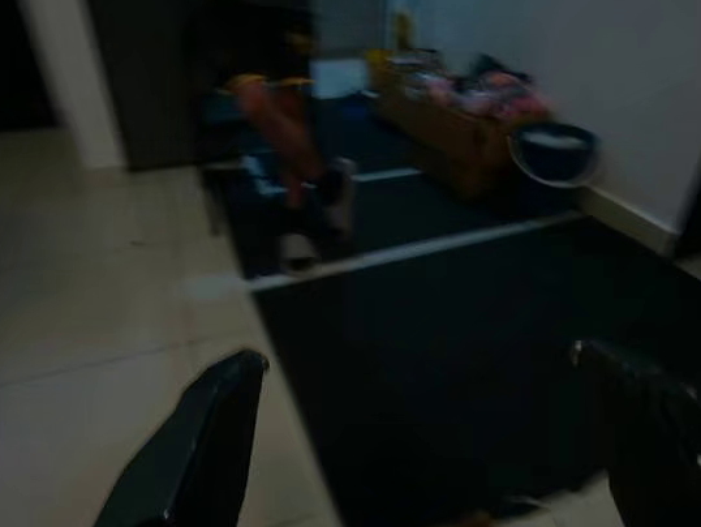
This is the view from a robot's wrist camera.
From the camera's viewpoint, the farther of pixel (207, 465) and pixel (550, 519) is pixel (550, 519).
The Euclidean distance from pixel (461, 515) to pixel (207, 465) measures 93.5 centimetres.
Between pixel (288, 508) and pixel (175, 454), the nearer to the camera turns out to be pixel (175, 454).
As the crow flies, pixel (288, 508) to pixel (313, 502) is 4.3 centimetres.
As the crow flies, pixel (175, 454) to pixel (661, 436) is 7.2 centimetres.
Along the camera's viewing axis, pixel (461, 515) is 89.5 centimetres out.
